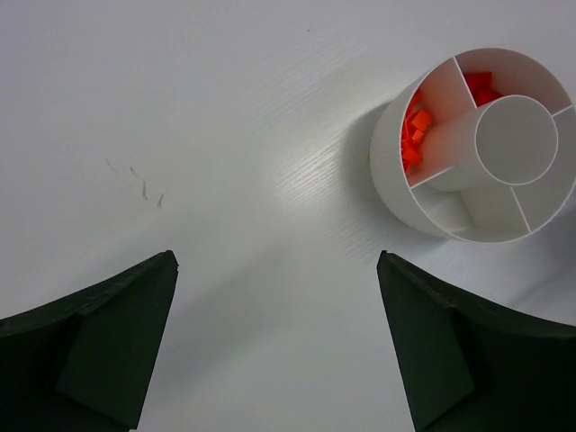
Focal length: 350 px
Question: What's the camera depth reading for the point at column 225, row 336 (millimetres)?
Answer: ~337 mm

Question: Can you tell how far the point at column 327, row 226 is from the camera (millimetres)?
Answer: ~344 mm

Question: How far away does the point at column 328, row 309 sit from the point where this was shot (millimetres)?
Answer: ~346 mm

